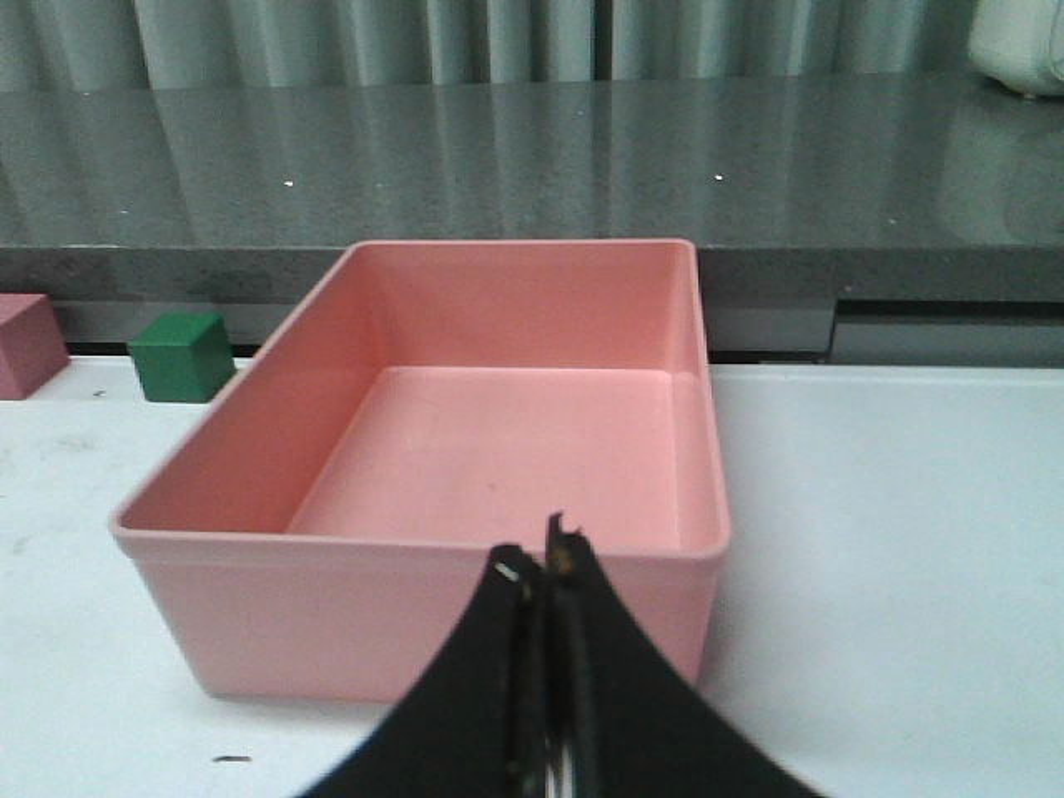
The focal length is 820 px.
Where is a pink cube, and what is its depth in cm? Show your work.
Pixel: (30, 339)
Edges: (34, 295), (34, 391)
Span in pixels = 391 - 295 = 96 px
Real span ≈ 7.4 cm
Depth = focal length · real span / span in pixels = 820 · 7.4 / 96 = 63.2 cm
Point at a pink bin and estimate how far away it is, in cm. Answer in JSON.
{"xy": [456, 391], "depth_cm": 59.1}
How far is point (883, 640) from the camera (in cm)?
38.3
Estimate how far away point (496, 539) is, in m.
0.451
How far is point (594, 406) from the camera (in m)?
0.565
